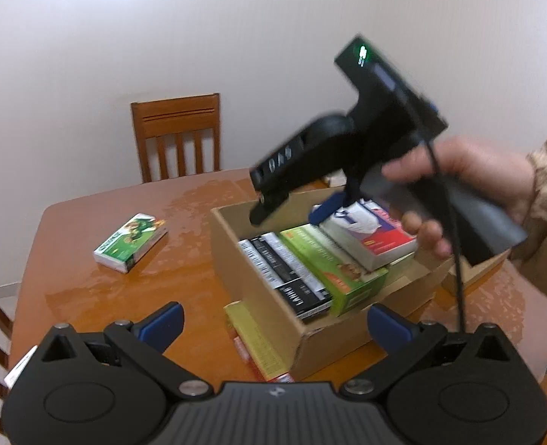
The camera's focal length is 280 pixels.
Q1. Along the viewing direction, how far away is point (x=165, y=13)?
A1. roughly 0.826 m

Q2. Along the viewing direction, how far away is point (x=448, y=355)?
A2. roughly 0.078 m

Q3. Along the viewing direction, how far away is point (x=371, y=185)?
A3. roughly 0.224 m

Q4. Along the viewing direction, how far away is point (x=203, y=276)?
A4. roughly 0.415 m

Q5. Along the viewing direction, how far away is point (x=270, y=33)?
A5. roughly 1.072 m

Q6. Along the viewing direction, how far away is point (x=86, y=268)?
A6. roughly 0.390 m

